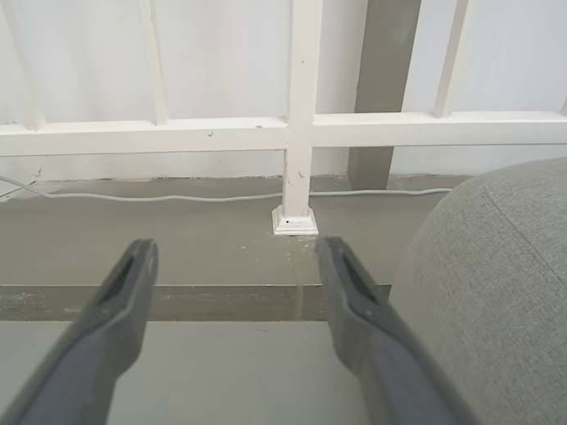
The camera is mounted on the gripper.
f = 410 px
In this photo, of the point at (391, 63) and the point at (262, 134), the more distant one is the point at (391, 63).
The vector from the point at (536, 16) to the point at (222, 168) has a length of 645 mm.
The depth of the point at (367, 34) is 747 mm.
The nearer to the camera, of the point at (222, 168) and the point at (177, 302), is the point at (177, 302).
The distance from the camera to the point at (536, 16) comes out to 789 mm.
